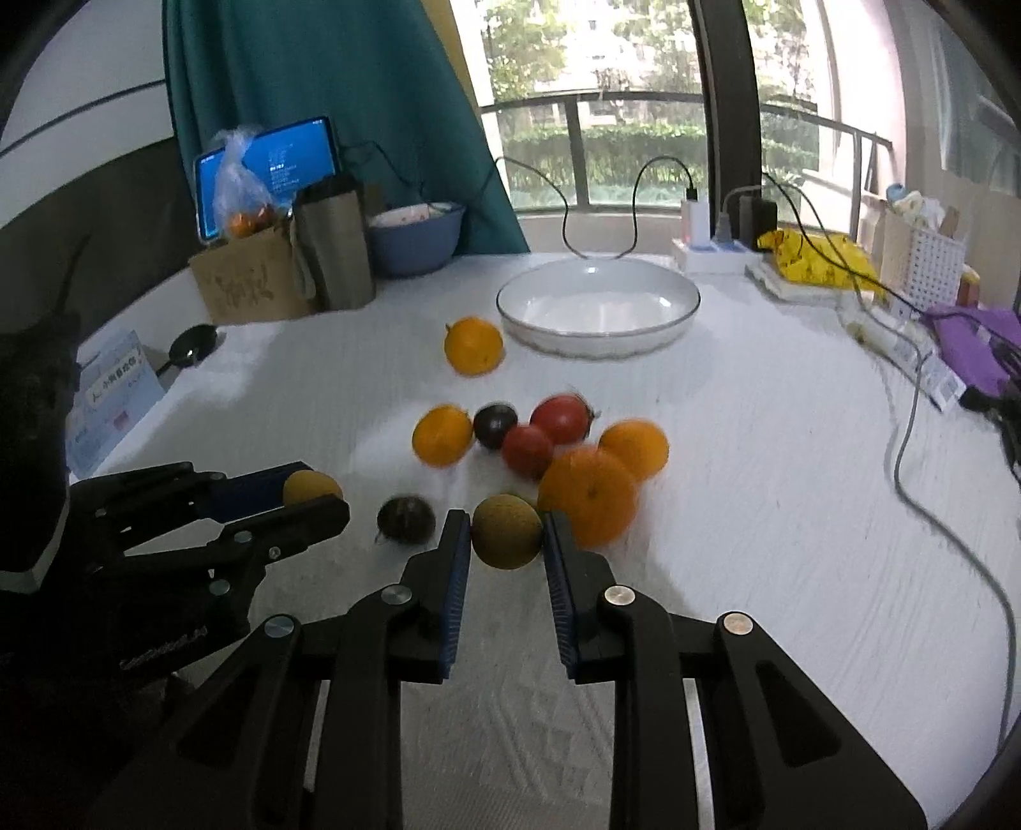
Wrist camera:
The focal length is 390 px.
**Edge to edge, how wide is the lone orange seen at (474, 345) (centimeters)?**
4.3 cm

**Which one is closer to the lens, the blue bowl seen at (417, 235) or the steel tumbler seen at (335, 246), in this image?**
the steel tumbler

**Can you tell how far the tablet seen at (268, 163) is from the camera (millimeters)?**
441 mm

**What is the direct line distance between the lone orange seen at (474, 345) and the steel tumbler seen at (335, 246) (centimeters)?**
25.3 cm

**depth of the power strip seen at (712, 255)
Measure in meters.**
0.387 m

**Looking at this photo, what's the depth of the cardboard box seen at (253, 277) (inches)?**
17.1 in

